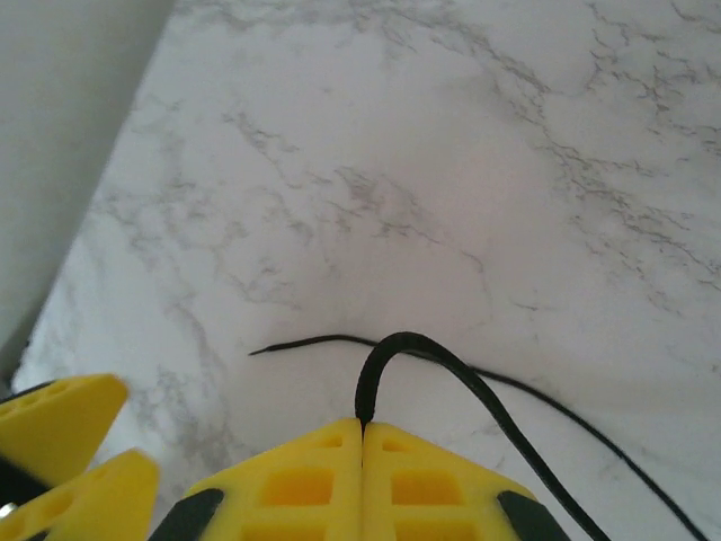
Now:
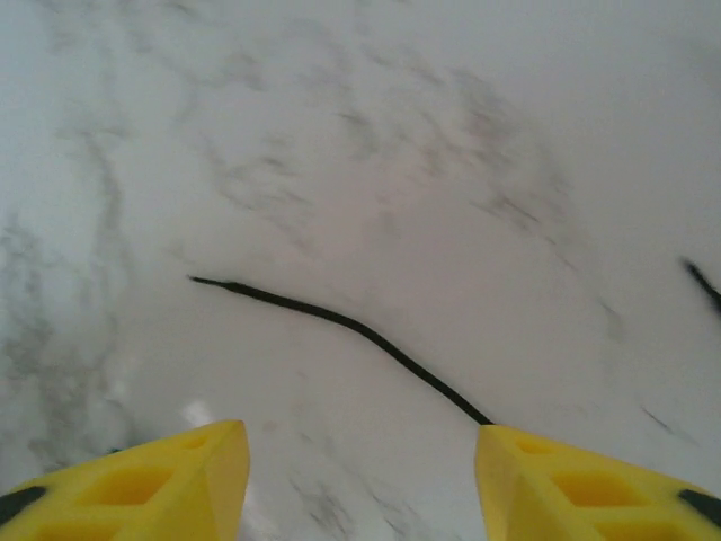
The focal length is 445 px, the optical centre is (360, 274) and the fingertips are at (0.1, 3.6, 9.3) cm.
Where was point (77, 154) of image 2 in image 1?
[177, 318]
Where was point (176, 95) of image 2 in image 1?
[209, 261]
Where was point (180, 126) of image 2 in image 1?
[217, 276]
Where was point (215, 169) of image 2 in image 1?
[241, 289]
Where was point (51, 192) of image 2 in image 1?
[171, 344]
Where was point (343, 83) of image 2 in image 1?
[283, 209]
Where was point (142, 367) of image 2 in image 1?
[246, 418]
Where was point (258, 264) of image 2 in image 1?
[280, 329]
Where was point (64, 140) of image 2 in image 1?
[169, 313]
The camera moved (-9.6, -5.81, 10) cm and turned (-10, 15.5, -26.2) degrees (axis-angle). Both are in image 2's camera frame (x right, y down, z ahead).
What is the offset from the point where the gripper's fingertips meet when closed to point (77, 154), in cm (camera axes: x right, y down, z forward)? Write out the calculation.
In image 1: (177, 318)
Lens distortion: small
With the camera's turn undone = (177, 318) rotated by (10, -15.5, 26.2) degrees = (32, 111)
Disparity in x = 32 - 77 = -45 px
Pixels from centre = 32 - 360 = -328 px
Depth = (focal length × move right - pixels from centre × move ahead) / disparity = (445 × (-9.6) - (-328) × 10) / (-45) = (-4272 - (-3280)) / (-45) = -992 / (-45) = 22.0 cm
Right of the camera ≈ -14.2 cm
Down from the camera ≈ -6.0 cm
Offset = (right, down, depth) - fingertips = (-14.2, -6.0, 22.0) - (0.1, 3.6, 9.3) = (-14.3, -9.6, 12.7) cm
Between the fingers? no
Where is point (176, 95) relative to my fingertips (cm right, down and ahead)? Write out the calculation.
In image 1: (209, 261)
Lens distortion: small
With the camera's turn undone = (209, 261) rotated by (10, -15.5, 26.2) degrees = (99, 68)
Disparity in x = 99 - 176 = -77 px
Pixels from centre = 99 - 360 = -261 px
Depth = (focal length × move right - pixels from centre × move ahead) / disparity = (445 × (-9.6) - (-261) × 10) / (-77) = (-4272 - (-2610)) / (-77) = -1662 / (-77) = 21.6 cm
Right of the camera = (x - centre x) × depth / focal length = (176 - 360) × 21.6 / 445 = -8.9 cm
Down from the camera = (y - centre y) × depth / focal length = (95 - 274) × 21.6 / 445 = -8.7 cm
Offset = (right, down, depth) - fingertips = (-8.9, -8.7, 21.6) - (0.1, 3.6, 9.3) = (-9.0, -12.3, 12.3) cm
Between the fingers? no
